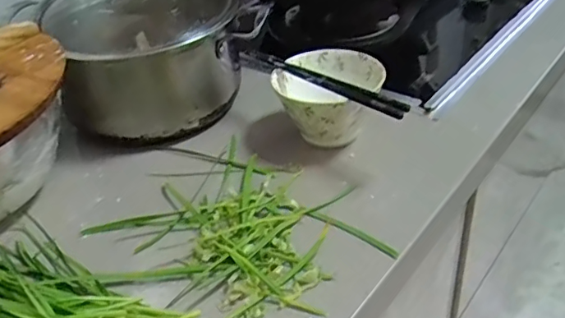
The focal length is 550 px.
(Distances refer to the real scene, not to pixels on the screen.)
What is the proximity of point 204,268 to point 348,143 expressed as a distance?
0.744 ft

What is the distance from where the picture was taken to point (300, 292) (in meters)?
0.464

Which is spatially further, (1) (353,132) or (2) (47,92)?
(1) (353,132)

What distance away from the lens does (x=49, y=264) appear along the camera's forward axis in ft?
1.708

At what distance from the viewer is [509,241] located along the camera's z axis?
4.659 feet

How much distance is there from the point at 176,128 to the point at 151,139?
0.105 ft

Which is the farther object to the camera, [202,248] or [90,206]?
[90,206]

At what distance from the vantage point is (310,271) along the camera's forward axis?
47.9 centimetres

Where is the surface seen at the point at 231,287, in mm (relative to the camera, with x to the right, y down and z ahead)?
(-43, 109, 469)

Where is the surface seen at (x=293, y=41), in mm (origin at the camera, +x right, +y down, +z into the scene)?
(19, -196, 917)

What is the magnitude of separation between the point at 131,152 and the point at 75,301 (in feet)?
0.782

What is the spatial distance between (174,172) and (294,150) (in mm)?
179

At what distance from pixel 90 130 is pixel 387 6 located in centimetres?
48.6

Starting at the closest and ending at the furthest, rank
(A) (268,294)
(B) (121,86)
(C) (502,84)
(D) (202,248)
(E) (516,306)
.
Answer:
1. (A) (268,294)
2. (D) (202,248)
3. (B) (121,86)
4. (C) (502,84)
5. (E) (516,306)

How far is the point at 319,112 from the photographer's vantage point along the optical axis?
0.578 m

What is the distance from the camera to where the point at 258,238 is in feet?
1.671

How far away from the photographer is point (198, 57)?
656 mm

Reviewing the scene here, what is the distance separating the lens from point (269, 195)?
1.844 feet

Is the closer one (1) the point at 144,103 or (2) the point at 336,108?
(2) the point at 336,108

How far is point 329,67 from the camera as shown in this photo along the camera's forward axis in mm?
662

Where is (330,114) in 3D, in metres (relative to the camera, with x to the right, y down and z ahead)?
(0.050, -0.047, 0.575)

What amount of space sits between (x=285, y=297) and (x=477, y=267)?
1.269 meters

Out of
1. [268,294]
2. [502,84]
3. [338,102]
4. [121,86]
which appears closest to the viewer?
[268,294]
